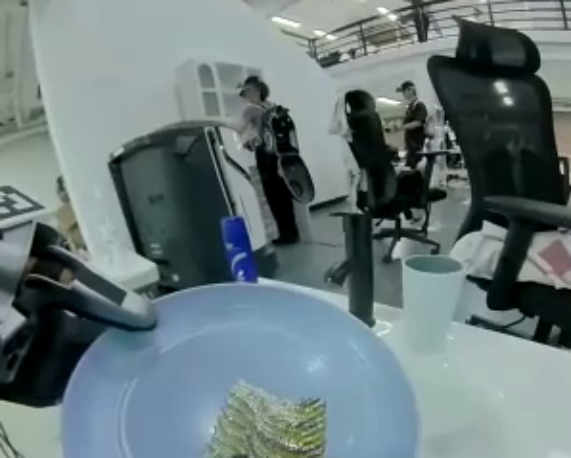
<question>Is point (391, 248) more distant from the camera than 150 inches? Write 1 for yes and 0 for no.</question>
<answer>0</answer>
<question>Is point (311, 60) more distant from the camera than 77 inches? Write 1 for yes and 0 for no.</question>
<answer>1</answer>
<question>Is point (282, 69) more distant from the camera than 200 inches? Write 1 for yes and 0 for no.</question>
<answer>0</answer>
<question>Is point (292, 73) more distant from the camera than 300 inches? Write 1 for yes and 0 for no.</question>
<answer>0</answer>
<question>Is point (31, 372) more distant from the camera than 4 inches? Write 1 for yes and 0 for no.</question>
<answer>1</answer>
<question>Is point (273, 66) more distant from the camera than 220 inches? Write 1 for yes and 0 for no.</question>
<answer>0</answer>
